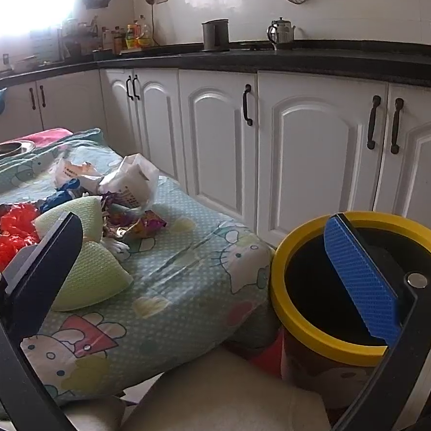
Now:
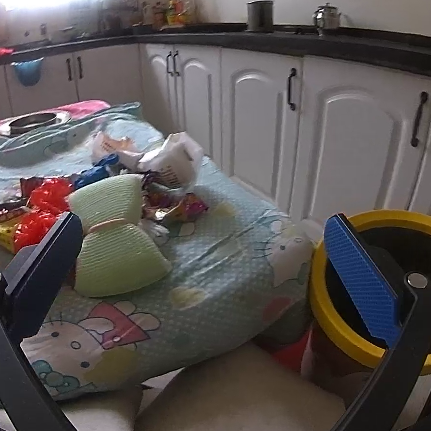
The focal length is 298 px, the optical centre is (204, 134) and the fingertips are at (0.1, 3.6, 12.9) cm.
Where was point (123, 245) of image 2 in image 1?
[87, 261]
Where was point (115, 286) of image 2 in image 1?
[83, 300]
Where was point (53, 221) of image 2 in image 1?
[22, 242]
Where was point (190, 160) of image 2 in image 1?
[145, 180]
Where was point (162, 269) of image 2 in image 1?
[124, 281]
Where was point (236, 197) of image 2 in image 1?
[193, 212]
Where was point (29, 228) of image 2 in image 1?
[1, 250]
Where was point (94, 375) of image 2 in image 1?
[71, 382]
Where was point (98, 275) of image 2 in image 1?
[67, 291]
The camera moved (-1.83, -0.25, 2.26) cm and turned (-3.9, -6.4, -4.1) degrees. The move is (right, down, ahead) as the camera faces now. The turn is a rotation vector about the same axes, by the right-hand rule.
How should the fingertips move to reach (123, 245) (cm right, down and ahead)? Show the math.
Match in image 1: (87, 261)
Lens distortion: too large to triangulate
Depth ≈ 23.6 cm
Right of the camera ≈ -6.9 cm
Down from the camera ≈ 9.5 cm
From the fingertips = (right, down, depth) - fingertips = (-6.9, 9.5, 23.6) - (0.1, 3.6, 12.9) = (-7.0, 5.9, 10.7) cm
Would closing now pinch that exact spot? no
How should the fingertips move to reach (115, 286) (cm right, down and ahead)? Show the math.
Match in image 1: (83, 300)
Lens distortion: too large to triangulate
Depth ≈ 22.0 cm
Right of the camera ≈ -7.4 cm
Down from the camera ≈ 12.9 cm
From the fingertips = (right, down, depth) - fingertips = (-7.4, 12.9, 22.0) - (0.1, 3.6, 12.9) = (-7.5, 9.3, 9.1) cm
Would closing now pinch that exact spot? no
